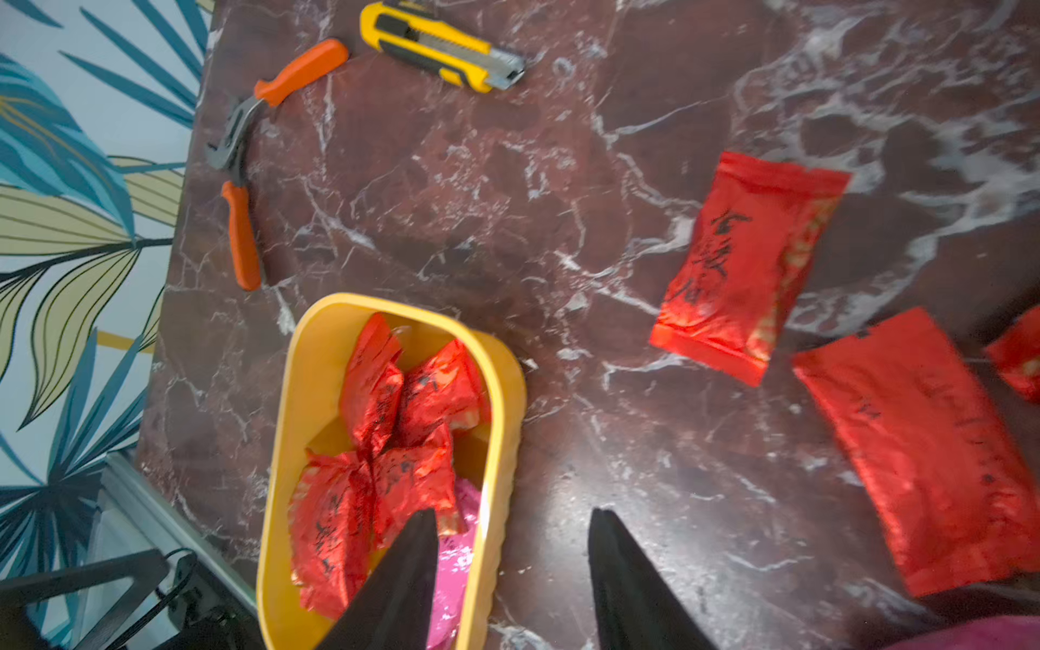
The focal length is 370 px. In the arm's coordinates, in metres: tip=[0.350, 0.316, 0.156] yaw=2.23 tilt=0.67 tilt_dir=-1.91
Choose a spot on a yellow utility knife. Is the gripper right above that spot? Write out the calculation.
Yellow utility knife: pixel (439, 46)
Spot straight below the gripper: (603, 427)
Gap right in the picture ≈ -0.108 m
Gap up in the picture ≈ 0.246 m
Picture right, in the arm's axes = (cos(yaw), sin(yaw)) = (cos(2.23), sin(2.23)) = (-0.612, 0.790)
Picture up, in the arm's axes = (-sin(yaw), cos(yaw)) = (-0.790, -0.612)
Move = gap right × picture right + gap up × picture up = -0.108 × (-0.612, 0.790) + 0.246 × (-0.790, -0.612) = (-0.128, -0.236) m
New position = tip + move = (0.350, 0.316) + (-0.128, -0.236) = (0.222, 0.080) m
Distance to move = √((-0.128)² + (-0.236)²) = 0.268 m
Lined up (within 0.02 m)? 0.268 ≥ 0.02, so no
